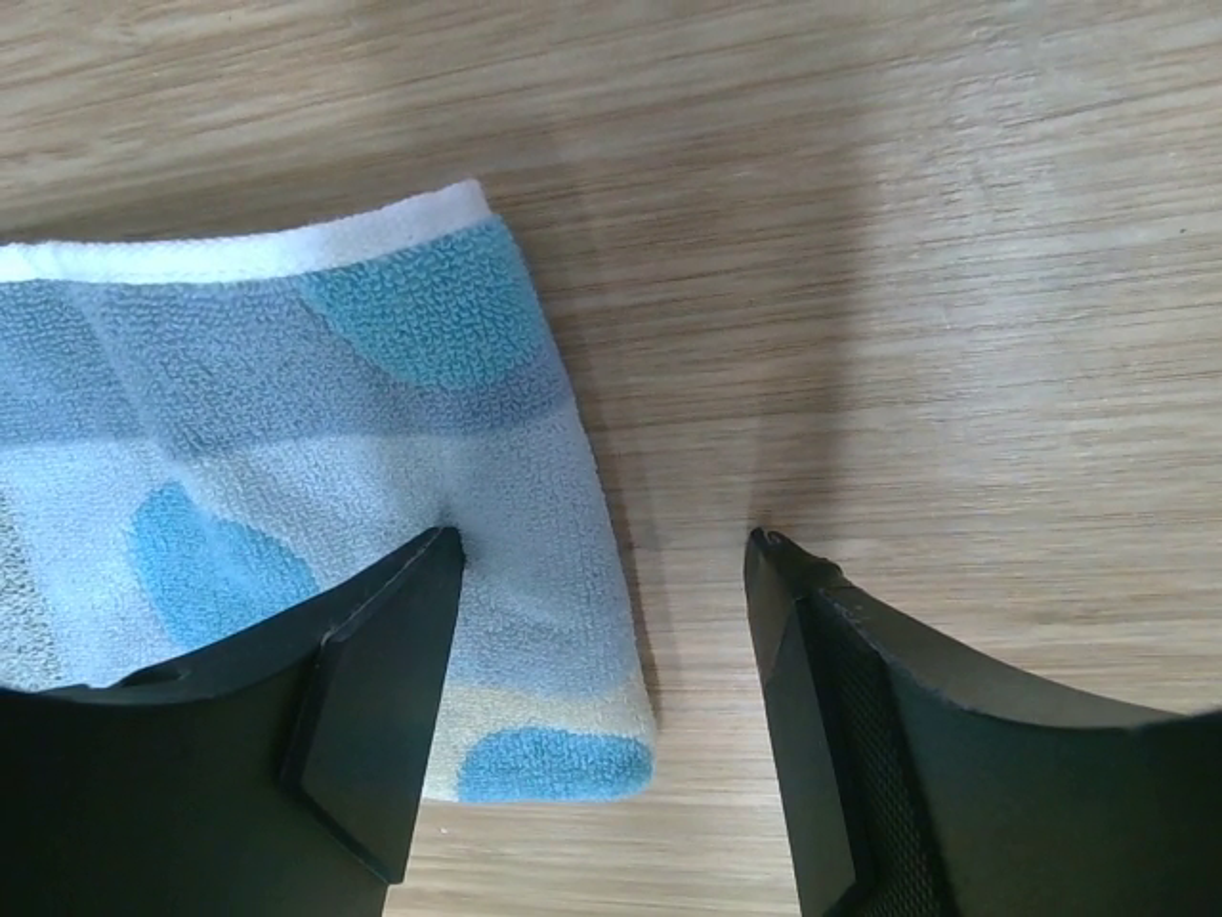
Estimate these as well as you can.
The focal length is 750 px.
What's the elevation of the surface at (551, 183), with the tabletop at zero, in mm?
~0 millimeters.

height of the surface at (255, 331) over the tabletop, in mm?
~15 millimeters.

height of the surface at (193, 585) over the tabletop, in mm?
~19 millimeters.

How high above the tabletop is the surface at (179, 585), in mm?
~19 millimeters.

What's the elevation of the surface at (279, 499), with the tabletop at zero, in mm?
~17 millimeters.

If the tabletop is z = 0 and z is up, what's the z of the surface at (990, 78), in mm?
~0 millimeters.

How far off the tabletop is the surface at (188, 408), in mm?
~17 millimeters.

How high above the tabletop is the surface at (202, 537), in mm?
~18 millimeters.

